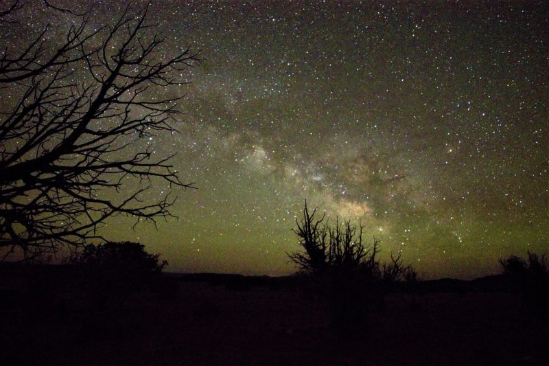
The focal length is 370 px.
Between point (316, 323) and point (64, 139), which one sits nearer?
point (64, 139)

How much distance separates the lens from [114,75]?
3523mm

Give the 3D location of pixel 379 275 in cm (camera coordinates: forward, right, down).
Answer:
(1195, 345, 303)

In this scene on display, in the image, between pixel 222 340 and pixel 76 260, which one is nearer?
pixel 222 340

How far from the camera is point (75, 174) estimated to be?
3254mm

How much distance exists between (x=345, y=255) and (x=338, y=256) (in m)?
0.28

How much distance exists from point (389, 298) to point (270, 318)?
41.1 ft

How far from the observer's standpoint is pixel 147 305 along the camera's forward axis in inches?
711

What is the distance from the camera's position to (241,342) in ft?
30.1

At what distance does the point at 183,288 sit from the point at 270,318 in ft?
70.2

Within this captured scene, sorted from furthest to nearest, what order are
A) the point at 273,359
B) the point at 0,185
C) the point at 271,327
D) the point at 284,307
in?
1. the point at 284,307
2. the point at 271,327
3. the point at 273,359
4. the point at 0,185

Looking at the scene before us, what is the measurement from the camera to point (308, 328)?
11156 mm

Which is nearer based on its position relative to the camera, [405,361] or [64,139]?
[64,139]

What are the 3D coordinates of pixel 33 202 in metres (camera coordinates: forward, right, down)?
(3.08, -2.03, 0.16)

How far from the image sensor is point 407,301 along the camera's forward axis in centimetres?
2003

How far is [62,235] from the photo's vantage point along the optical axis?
3.00 metres

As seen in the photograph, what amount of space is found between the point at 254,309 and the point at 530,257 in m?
12.2

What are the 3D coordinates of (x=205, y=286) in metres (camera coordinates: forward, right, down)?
(38.97, -7.35, 10.98)

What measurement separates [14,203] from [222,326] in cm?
990

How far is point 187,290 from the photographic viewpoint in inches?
1174

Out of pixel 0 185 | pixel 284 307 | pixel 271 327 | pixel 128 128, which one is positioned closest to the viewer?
pixel 0 185

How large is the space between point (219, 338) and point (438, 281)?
176ft

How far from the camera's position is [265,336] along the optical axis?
1008 cm
